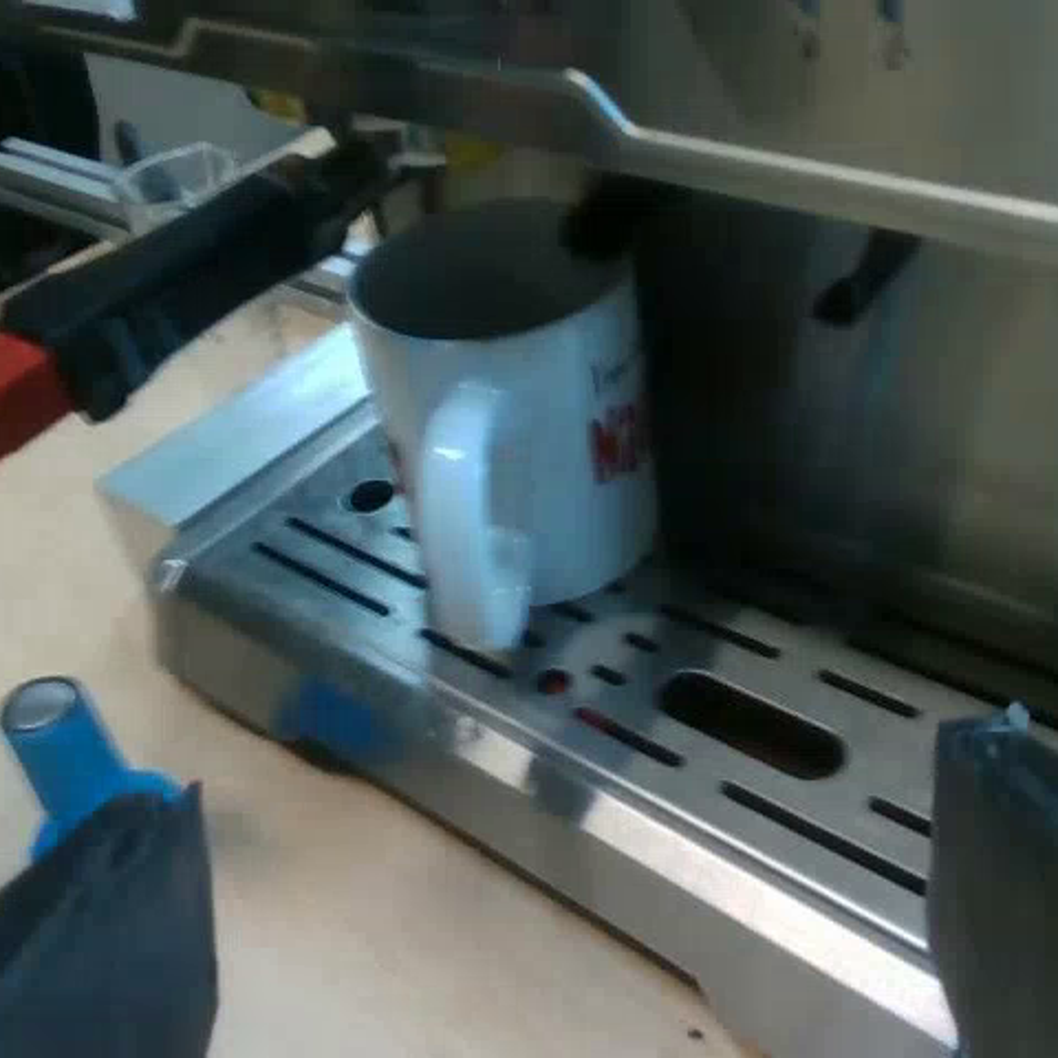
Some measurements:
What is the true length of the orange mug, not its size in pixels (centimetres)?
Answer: Not in view.
is there a mug here
Reply YES or NO.
Answer: YES.
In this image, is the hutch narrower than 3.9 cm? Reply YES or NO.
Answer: Not visible.
